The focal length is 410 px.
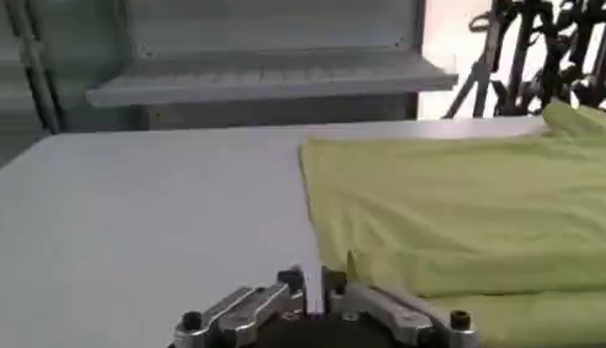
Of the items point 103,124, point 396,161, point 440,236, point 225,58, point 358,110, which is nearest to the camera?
point 440,236

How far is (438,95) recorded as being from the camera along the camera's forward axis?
1.411 m

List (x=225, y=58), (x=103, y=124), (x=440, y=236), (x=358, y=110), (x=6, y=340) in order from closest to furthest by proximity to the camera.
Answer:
(x=6, y=340), (x=440, y=236), (x=103, y=124), (x=225, y=58), (x=358, y=110)

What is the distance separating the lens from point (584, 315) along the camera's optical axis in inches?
9.45

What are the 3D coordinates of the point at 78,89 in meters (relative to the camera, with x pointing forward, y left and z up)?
(0.939, 0.533, 0.201)

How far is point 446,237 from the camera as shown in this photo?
0.309 metres

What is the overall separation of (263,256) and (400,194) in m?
0.144

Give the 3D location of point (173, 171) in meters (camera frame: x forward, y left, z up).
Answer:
(0.418, 0.135, 0.003)

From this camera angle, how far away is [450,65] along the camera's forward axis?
1.036m

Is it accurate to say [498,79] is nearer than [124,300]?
No

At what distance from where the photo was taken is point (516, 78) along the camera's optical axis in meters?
1.098

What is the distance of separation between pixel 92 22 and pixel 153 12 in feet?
0.712

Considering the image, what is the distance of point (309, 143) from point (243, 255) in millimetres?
208

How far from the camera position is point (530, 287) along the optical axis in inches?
10.29

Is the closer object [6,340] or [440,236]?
[6,340]

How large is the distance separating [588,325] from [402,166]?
21.8 centimetres

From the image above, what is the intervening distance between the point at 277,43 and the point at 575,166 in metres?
1.013

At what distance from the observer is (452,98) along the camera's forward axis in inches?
56.05

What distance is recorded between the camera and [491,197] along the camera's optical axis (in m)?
0.363

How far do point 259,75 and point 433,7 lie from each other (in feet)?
2.046

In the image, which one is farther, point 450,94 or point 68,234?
point 450,94

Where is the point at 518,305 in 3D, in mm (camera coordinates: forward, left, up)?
(248, -130, -80)

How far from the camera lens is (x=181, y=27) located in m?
1.229
